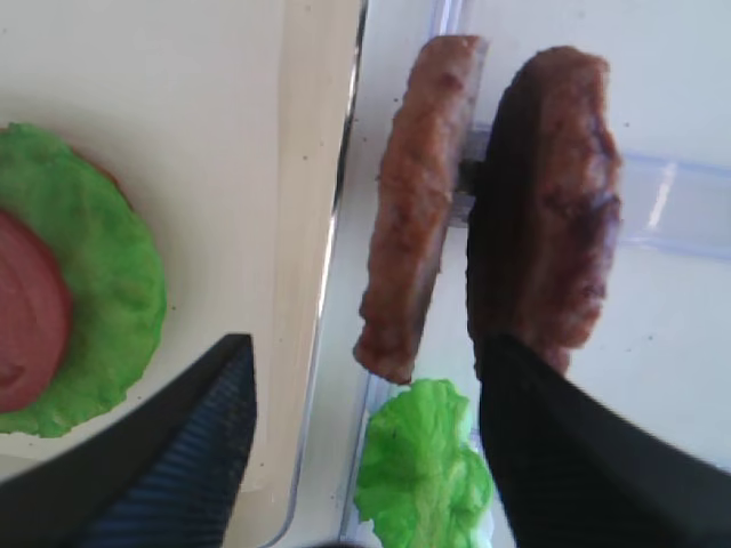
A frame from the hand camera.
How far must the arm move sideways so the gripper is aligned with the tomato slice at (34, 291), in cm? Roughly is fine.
11 cm to the left
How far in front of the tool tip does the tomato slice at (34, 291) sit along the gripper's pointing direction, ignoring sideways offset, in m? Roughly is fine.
0.07 m
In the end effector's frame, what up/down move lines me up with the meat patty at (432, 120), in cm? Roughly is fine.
5 cm up
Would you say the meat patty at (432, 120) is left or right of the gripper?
right
